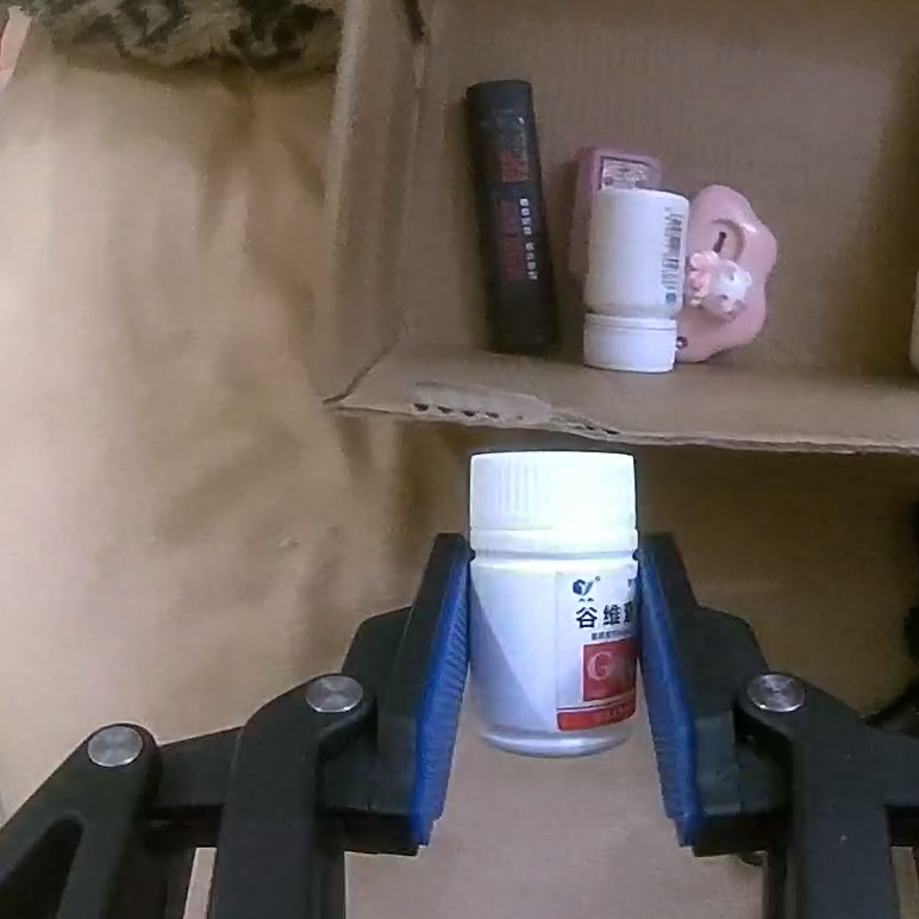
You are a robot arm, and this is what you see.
Horizontal centring check: should the pink toy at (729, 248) move left or right, with the camera held still? -> left
Which way must the white pill bottle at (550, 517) move to reach the pink toy, left or right? -> right
If the white pill bottle were pushed to the pink toy, would it move closer to the viewer or farther from the viewer? -> farther
Toward the white pill bottle in the image: is the pink toy moved up or down? -> down
Can you tell me if the white pill bottle is too wide for a gripper that opens to 0.4 inches? True or false? -> true
